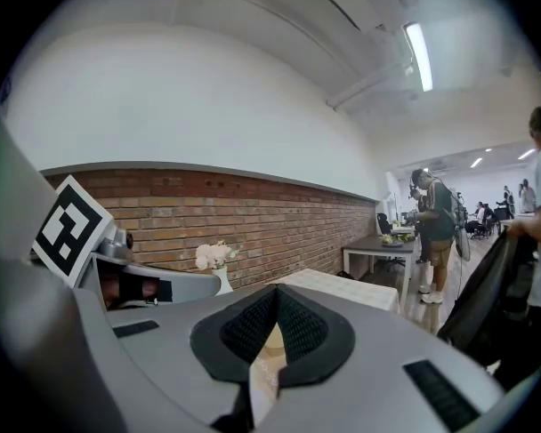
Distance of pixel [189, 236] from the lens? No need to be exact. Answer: 72 cm
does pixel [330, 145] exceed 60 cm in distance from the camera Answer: Yes
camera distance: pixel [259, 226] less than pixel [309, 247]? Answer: Yes
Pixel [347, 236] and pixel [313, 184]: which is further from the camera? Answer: Pixel [347, 236]
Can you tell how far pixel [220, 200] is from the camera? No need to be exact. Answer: 84 cm
